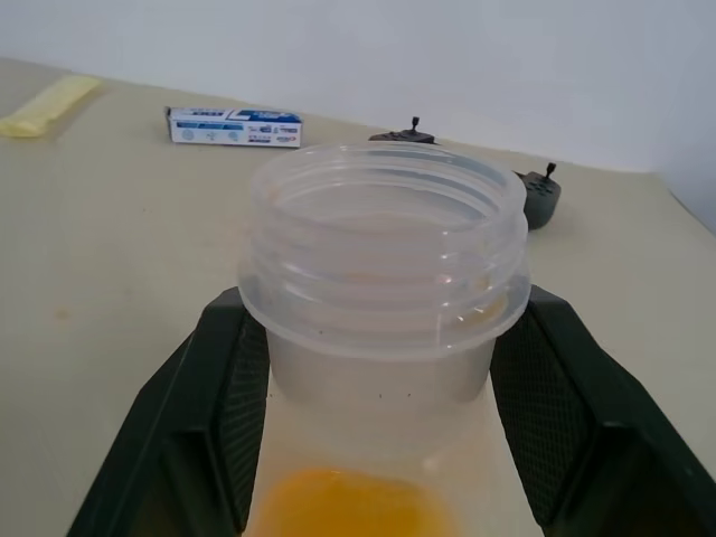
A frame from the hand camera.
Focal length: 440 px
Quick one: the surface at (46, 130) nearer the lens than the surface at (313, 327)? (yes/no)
No

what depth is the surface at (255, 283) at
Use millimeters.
It's about 73 mm away.

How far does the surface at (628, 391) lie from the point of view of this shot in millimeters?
The depth is 61 mm.

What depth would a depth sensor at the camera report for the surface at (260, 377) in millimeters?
The camera is 75 mm from the surface at (260, 377).

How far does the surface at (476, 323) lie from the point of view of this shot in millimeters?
Around 68 mm.

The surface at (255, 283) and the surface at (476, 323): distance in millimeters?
Straight line: 36 mm.

